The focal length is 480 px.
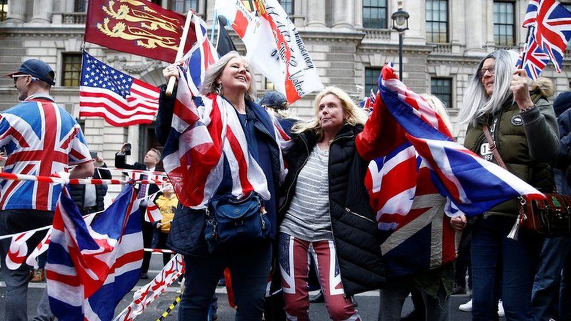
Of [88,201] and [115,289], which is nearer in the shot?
[115,289]

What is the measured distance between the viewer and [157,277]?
4.35 metres

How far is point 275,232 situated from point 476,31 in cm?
2781

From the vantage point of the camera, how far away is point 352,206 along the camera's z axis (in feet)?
10.8

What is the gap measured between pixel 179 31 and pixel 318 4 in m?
21.4

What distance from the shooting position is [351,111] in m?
3.72

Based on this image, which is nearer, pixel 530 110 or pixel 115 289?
pixel 530 110

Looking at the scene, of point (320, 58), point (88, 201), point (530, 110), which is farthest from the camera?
point (320, 58)

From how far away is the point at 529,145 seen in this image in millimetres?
3061

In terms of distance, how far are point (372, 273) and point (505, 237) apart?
3.11ft

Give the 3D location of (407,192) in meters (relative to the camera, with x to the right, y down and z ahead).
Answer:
(0.86, 0.22, 3.41)

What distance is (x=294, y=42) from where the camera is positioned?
5781 mm

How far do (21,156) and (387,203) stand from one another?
2.92 meters

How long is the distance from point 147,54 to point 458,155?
9.11ft

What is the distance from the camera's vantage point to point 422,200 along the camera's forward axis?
11.5 ft

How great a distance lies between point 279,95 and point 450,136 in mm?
2607

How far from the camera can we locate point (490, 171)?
270cm

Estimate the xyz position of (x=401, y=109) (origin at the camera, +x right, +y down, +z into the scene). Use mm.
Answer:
(757, -336, 3160)

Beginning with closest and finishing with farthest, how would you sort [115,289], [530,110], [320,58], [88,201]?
[530,110], [115,289], [88,201], [320,58]

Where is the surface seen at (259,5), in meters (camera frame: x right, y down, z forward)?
(-0.31, -1.84, 5.76)

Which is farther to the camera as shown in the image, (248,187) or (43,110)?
(43,110)

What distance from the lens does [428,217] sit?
11.3 ft

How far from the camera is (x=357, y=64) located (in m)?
26.1
